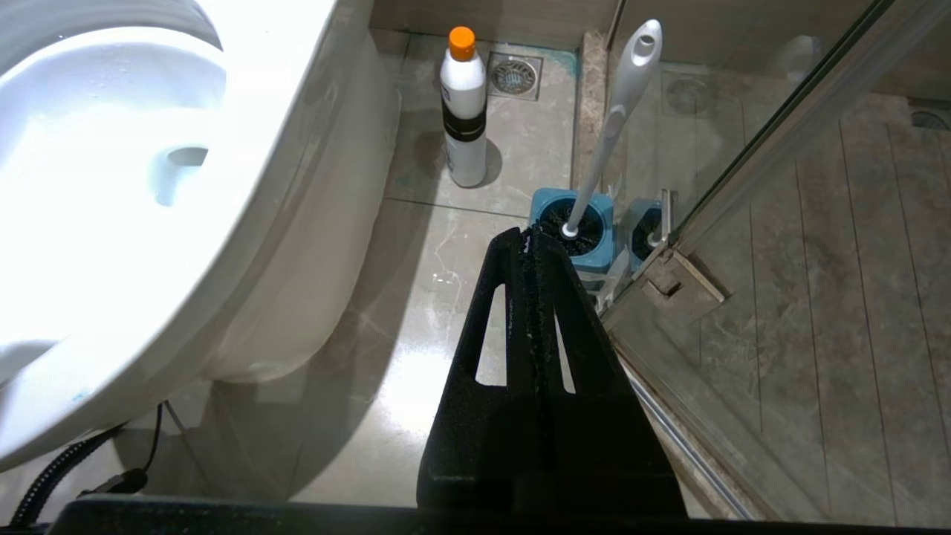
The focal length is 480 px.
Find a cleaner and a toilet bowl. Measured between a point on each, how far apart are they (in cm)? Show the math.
Cleaner: at (463, 67), depth ≈ 60.0 cm
Toilet bowl: at (199, 112), depth ≈ 53.8 cm
Offset across the image ≈ 30.6 cm
Depth offset = 60.0 − 53.8 = 6.2 cm
Straight-line distance = √(offset across the image² + depth offset²) = √(30.6² + 6.2²) = 31.2 cm
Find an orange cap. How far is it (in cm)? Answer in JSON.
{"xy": [461, 36], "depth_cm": 57.9}
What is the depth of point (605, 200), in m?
0.601
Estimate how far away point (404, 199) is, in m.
0.804
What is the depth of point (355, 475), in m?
0.657
